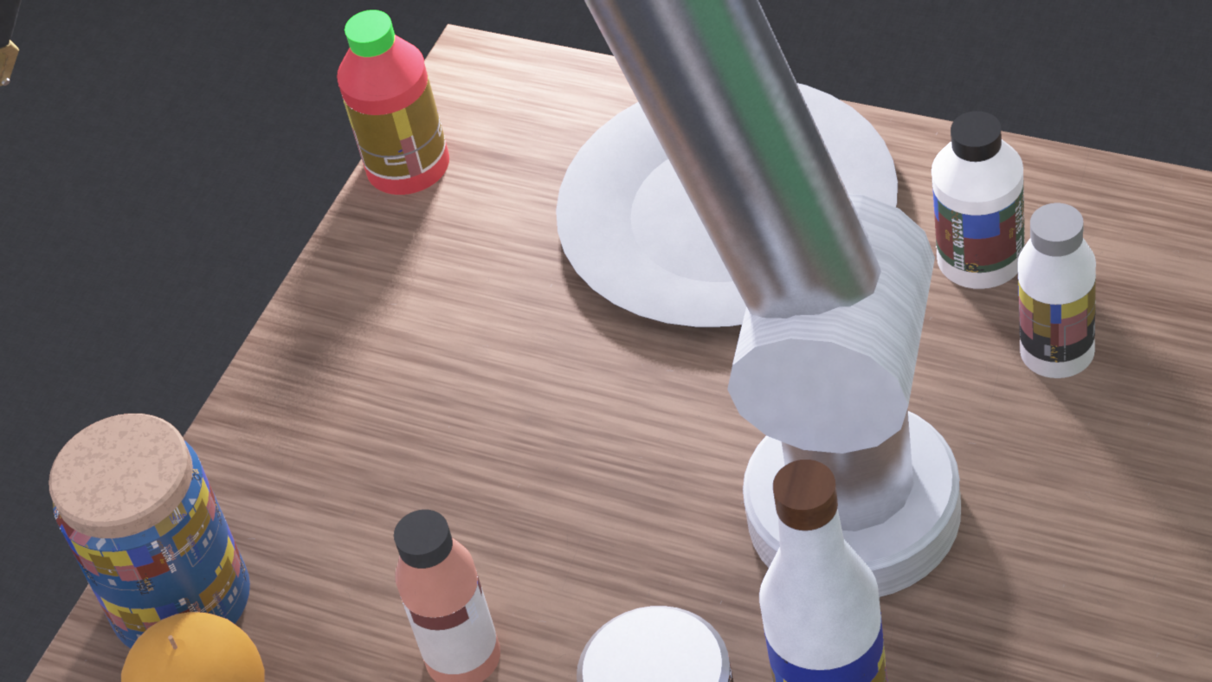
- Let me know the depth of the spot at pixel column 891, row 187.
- The spot at pixel column 891, row 187 sits 1.59m from the camera.
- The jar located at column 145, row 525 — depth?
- The distance between the lens and the jar located at column 145, row 525 is 1.36m.
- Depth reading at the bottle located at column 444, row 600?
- The bottle located at column 444, row 600 is at a depth of 1.34m.
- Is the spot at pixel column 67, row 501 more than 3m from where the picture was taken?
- no
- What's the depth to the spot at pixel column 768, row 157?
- The distance from the camera to the spot at pixel column 768, row 157 is 1.19m.
